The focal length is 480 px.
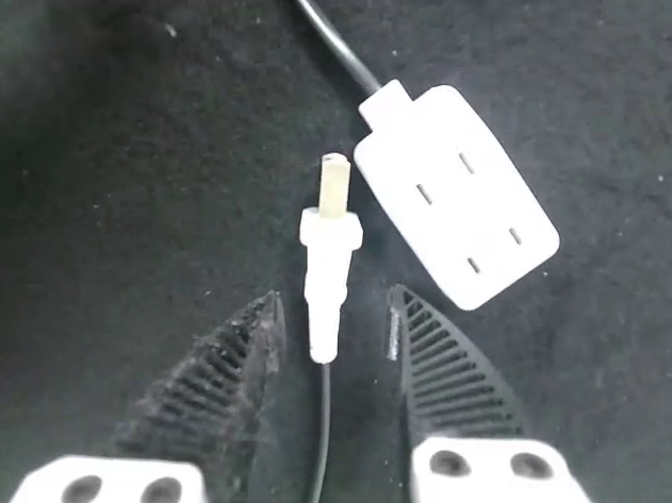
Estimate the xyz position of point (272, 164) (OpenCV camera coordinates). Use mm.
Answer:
(-17, -23, 128)

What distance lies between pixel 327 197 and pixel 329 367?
0.175 ft

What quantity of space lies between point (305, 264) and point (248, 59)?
2.19 inches

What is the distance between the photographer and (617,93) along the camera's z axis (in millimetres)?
133

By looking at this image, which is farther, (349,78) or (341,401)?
(341,401)

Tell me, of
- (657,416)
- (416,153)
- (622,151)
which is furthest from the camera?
(657,416)

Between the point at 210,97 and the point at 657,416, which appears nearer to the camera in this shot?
the point at 210,97

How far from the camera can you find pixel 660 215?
5.66 inches

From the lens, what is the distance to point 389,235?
0.136 metres

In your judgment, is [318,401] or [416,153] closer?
[416,153]

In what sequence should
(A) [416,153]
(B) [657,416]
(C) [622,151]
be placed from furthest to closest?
(B) [657,416], (C) [622,151], (A) [416,153]

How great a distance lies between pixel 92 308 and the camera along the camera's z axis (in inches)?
5.18

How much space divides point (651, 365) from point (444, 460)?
0.367 ft

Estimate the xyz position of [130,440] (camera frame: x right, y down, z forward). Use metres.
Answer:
(-0.034, 0.031, 0.080)

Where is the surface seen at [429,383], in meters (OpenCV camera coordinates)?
(0.019, 0.026, 0.097)

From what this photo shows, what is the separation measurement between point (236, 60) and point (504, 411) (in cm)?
10.0

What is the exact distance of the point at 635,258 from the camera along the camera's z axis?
14.6 cm

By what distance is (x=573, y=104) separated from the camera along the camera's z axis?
13.3 centimetres

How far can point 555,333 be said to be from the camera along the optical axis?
0.490 feet

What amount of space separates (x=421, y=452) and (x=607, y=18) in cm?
12.1

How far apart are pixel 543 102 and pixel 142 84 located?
0.105m

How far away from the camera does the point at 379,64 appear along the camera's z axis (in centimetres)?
12.5

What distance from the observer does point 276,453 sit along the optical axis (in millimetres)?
149
